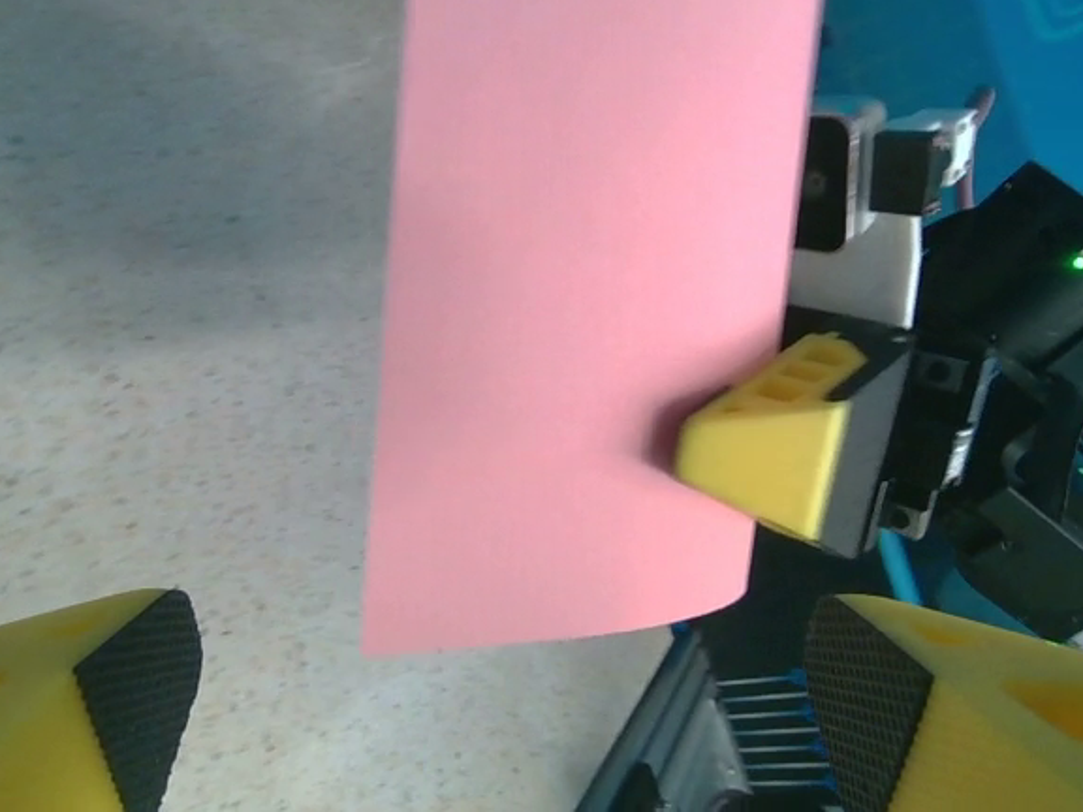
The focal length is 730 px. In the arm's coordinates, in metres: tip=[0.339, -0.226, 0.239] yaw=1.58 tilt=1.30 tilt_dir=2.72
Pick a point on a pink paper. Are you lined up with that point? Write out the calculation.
Pink paper: pixel (610, 64)
Spot straight below the gripper: left of the picture
Error right in the picture ≈ 0.006 m
Error up in the picture ≈ 0.109 m
Picture right, in the arm's axes = (cos(yaw), sin(yaw)) = (cos(1.58), sin(1.58)) = (-0.009, 1.000)
Picture up, in the arm's axes = (-sin(yaw), cos(yaw)) = (-1.000, -0.009)
Move = error right × picture right + error up × picture up = 0.006 × (-0.009, 1.000) + 0.109 × (-1.000, -0.009) = (-0.109, 0.005) m
New position = tip + move = (0.339, -0.226) + (-0.109, 0.005) = (0.230, -0.221) m
Distance to move = √((-0.109)² + 0.005²) = 0.109 m
Lined up (within 0.02 m)? 0.109 ≥ 0.02, so no
